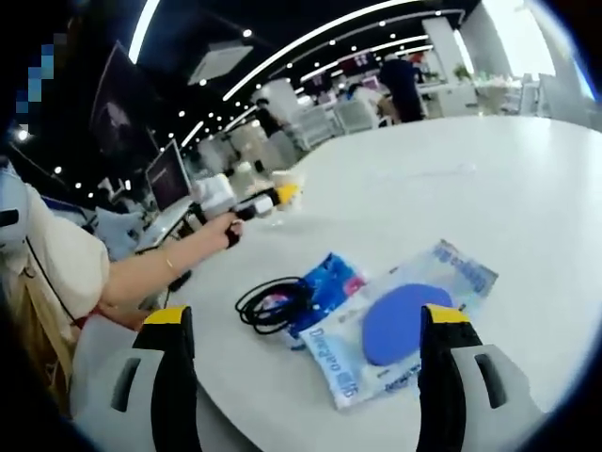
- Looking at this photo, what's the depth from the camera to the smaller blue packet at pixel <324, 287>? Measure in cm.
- 25.1 centimetres
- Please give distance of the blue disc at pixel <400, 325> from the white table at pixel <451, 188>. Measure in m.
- 0.293 metres
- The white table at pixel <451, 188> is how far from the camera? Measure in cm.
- 31.0 centimetres
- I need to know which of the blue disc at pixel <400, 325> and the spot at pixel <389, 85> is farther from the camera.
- The spot at pixel <389, 85>
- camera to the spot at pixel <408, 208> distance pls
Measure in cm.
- 33.0 centimetres
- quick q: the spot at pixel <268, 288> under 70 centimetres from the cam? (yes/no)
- Yes
